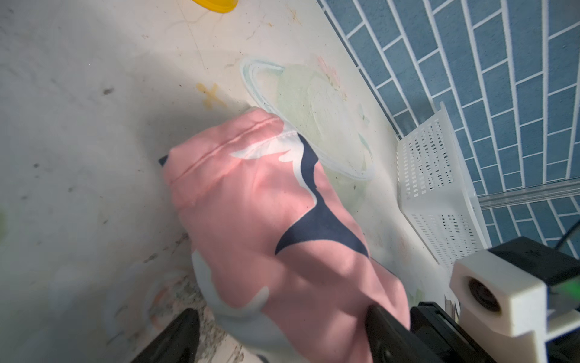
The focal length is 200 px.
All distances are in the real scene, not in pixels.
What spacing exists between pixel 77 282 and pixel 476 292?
0.612ft

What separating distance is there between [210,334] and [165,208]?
0.071m

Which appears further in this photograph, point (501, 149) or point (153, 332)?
point (501, 149)

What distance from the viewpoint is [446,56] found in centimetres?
38.8

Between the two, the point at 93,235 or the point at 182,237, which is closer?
the point at 93,235

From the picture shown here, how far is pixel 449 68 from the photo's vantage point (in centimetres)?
40.3

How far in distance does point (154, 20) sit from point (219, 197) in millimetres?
134

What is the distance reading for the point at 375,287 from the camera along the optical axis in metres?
0.087

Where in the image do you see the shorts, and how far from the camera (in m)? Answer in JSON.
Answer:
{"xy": [267, 220], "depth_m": 0.085}

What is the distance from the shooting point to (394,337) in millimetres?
69

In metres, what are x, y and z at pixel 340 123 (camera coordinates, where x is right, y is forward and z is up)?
(0.083, 0.300, 0.092)

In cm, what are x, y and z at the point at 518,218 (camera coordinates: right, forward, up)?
(73.1, 63.1, -8.2)

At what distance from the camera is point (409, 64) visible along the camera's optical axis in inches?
16.16

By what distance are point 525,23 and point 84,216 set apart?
60.2 cm

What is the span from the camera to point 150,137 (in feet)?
0.386

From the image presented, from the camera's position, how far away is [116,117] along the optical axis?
108 mm

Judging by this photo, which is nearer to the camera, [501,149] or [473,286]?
[473,286]

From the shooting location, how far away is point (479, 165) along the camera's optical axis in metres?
0.589
